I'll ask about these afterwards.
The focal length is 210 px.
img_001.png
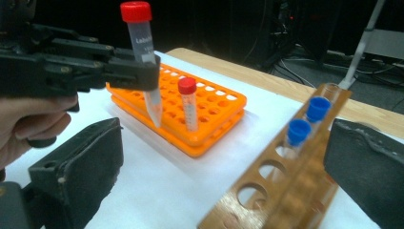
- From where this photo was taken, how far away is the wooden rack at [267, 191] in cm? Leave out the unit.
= 15.9
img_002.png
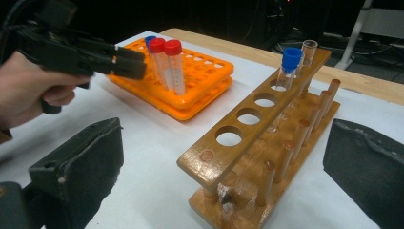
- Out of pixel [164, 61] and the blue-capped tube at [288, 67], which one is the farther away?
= pixel [164, 61]
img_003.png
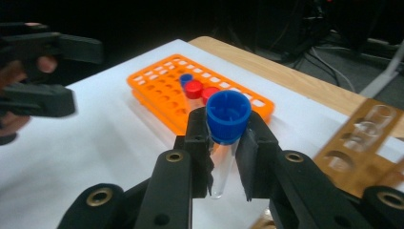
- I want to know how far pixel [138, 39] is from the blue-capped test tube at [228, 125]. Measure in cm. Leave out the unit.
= 121.3
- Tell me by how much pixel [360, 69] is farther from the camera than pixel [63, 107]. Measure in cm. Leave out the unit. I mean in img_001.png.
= 148.1
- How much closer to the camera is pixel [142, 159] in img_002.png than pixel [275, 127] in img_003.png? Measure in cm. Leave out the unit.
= 5.7
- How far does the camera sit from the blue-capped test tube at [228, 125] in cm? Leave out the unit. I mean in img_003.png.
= 7.2
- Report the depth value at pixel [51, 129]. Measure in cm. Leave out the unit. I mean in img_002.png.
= 32.9
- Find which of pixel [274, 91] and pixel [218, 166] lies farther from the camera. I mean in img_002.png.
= pixel [274, 91]
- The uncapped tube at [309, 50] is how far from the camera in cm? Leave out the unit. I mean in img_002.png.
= 22.6
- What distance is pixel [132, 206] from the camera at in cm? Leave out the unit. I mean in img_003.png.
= 6.1
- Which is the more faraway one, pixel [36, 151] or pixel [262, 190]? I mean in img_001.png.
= pixel [36, 151]
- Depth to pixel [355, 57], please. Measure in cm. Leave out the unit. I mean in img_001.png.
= 137.1
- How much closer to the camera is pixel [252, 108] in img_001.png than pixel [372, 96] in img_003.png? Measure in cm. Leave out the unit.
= 84.5
